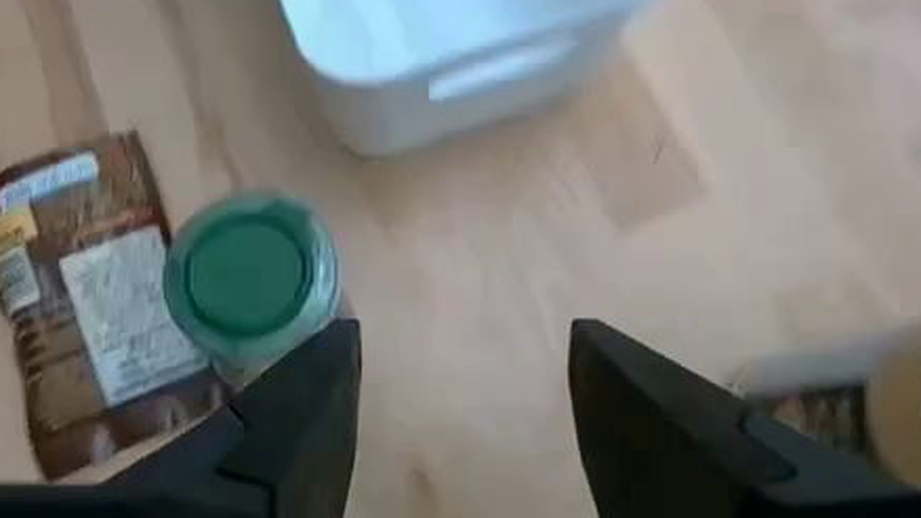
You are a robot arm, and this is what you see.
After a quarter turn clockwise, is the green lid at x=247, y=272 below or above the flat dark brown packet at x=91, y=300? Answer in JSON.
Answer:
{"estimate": "below"}
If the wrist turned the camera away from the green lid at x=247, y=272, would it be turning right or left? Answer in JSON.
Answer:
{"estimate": "right"}
